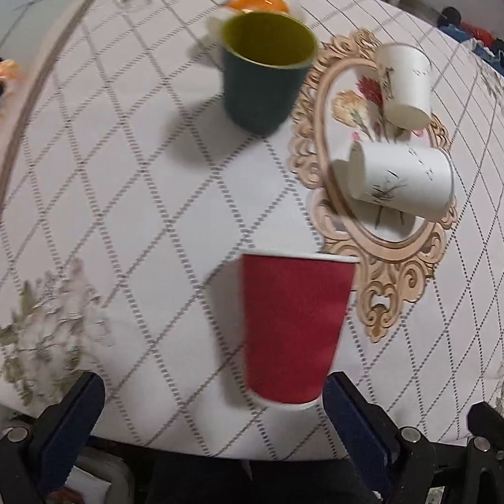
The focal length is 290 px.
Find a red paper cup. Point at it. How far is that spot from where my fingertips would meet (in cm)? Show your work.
Where the fingertips would meet: pixel (211, 366), depth ≈ 13.1 cm
Red paper cup: pixel (292, 328), depth ≈ 17.3 cm
Forward = object depth - fingertip depth = 17.3 - 13.1 = 4.2 cm
Right of the fingertips ≈ 5.0 cm
Down from the fingertips ≈ -1.2 cm
Distance = √(forward² + right² + down²) = √(4.2² + 5.0² + (-1.2)²) = 6.6 cm
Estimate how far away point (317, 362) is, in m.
0.18
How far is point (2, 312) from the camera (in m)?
0.25
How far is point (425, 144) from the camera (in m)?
0.23
